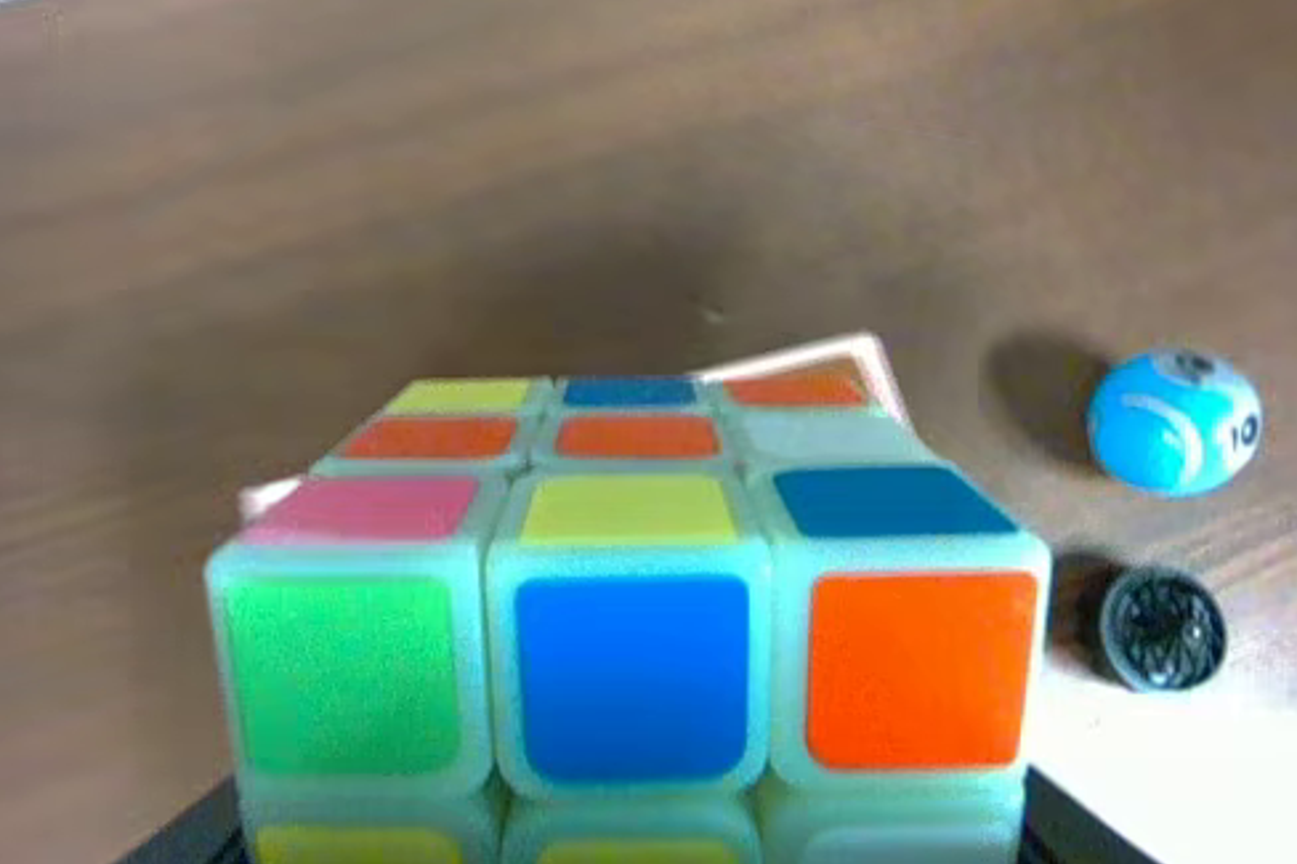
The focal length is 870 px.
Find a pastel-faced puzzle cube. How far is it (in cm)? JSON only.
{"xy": [628, 551], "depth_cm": 5.7}
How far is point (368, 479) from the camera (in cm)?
7.1
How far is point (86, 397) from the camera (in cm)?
34.0
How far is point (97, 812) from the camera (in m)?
0.31
